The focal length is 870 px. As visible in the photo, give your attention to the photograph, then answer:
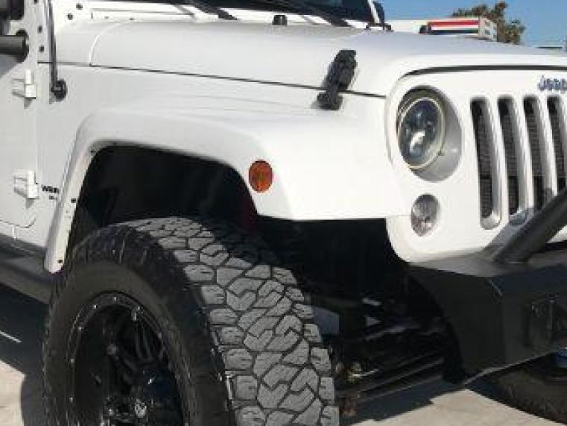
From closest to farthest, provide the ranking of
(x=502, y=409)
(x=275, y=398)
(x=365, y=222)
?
(x=275, y=398)
(x=365, y=222)
(x=502, y=409)

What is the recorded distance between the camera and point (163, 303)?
2.11m

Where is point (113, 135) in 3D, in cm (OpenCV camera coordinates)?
(-48, -22, 243)

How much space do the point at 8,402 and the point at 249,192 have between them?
6.71ft

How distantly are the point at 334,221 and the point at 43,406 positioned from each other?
3.50ft

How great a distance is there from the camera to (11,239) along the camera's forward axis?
3.25 metres

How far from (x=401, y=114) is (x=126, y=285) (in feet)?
2.71

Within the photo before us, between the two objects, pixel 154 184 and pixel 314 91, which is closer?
pixel 314 91

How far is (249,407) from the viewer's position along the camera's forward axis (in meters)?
1.98

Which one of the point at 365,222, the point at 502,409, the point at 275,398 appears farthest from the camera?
the point at 502,409

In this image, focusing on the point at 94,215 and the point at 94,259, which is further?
the point at 94,215

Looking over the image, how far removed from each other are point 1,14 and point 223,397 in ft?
5.42

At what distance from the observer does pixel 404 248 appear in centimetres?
214

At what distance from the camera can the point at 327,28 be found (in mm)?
2915

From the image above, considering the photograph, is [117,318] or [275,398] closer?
[275,398]

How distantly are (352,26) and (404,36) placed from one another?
756mm

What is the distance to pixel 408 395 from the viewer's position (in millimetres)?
3776

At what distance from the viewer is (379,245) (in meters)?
2.56

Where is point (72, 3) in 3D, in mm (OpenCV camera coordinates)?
(-722, -716, 2971)

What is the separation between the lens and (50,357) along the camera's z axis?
2.57m

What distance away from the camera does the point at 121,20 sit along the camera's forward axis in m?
2.92

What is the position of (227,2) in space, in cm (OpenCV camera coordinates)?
(-21, -78, 325)

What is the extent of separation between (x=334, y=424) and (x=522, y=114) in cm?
97
